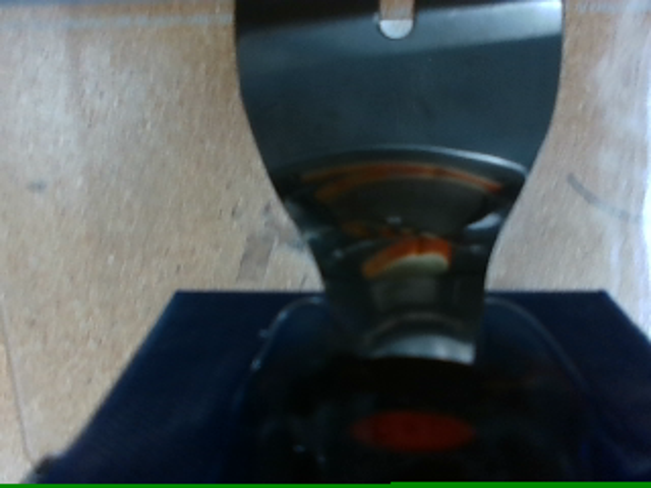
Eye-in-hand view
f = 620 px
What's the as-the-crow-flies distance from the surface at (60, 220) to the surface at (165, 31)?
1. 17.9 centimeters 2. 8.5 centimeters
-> 2
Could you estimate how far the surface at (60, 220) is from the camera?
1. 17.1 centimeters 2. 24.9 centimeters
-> 2
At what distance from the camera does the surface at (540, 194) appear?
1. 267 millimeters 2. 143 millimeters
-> 1
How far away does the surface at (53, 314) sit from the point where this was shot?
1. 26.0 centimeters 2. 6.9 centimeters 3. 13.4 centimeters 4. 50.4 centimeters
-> 1
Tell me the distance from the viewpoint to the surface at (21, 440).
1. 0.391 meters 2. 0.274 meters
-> 2
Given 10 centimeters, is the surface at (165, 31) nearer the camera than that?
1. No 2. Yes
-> 1
